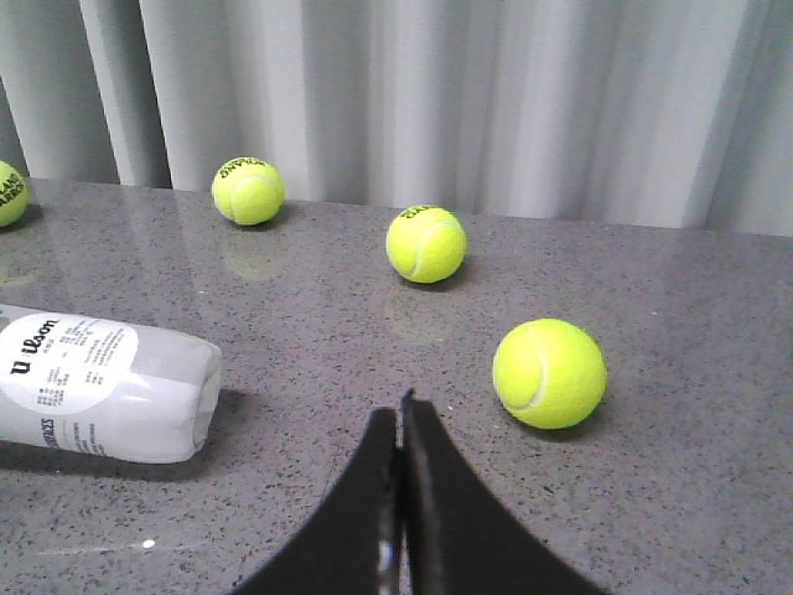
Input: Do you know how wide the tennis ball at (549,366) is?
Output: 6.6cm.
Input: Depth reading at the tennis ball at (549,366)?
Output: 35.2cm.
